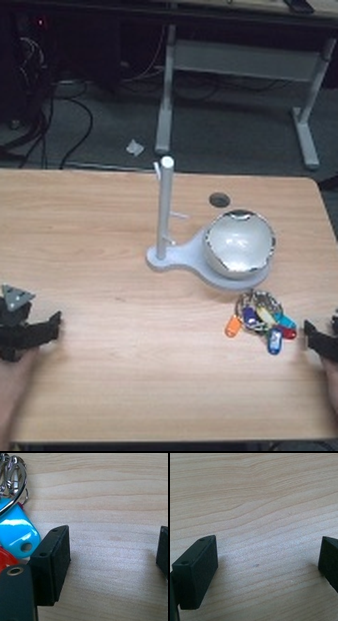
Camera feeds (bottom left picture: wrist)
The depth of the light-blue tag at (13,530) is 4.4 inches.
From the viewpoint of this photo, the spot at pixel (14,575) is 2.5 inches away.
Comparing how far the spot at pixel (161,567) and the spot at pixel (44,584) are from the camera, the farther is the spot at pixel (161,567).
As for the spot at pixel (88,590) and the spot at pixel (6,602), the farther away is the spot at pixel (88,590).
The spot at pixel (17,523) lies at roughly 4.5 inches from the camera.
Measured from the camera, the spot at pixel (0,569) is 4.0 inches away.
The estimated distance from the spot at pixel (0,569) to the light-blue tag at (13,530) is 1.0 inches.
